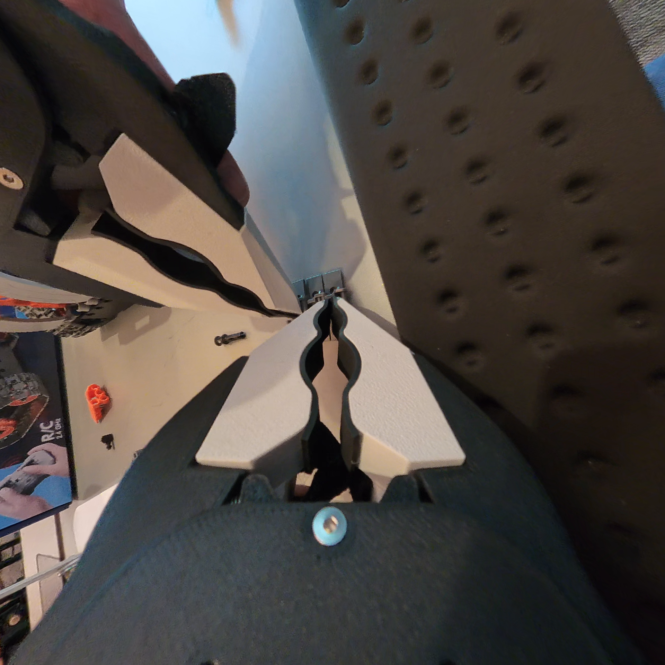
Range to the surface at (32, 201), in m?
Answer:
Approximately 0.087 m
In terms of distance from the camera, does the surface at (86, 412) exceed the surface at (501, 186)? Write 1 for yes and 0 for no.
Answer:
1
Say whether the surface at (429, 379) is located less than 0.04 m from the camera that shot this. Write 1 for yes and 0 for no.
Answer:
0
For my depth test, please say which of the surface at (465, 475) and the surface at (528, 140) is the farther object.
Answer:
The surface at (528, 140)
How far off is the surface at (627, 466) from whoever took this picture, in m?
Answer:
Approximately 0.086 m
How far from the surface at (627, 466) is the surface at (501, 186), in m?
Answer:
Approximately 0.100 m
